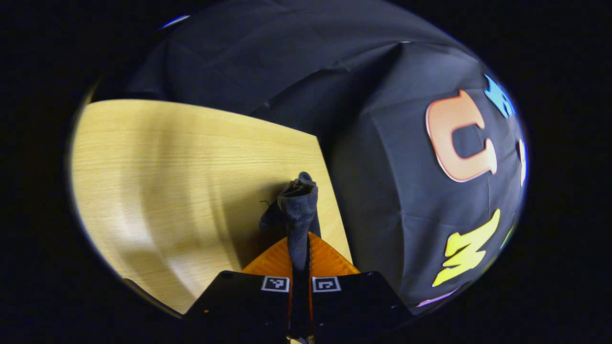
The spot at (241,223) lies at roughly 20.1 cm from the camera.
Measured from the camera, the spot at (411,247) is 32.3 cm away.
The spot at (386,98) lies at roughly 35.6 cm from the camera.
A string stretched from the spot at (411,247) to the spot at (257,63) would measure 84.4 cm.
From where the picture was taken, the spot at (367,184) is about 40.5 cm away.
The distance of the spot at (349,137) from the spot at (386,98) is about 18.7 cm.
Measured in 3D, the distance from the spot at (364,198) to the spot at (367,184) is 4.9 cm.
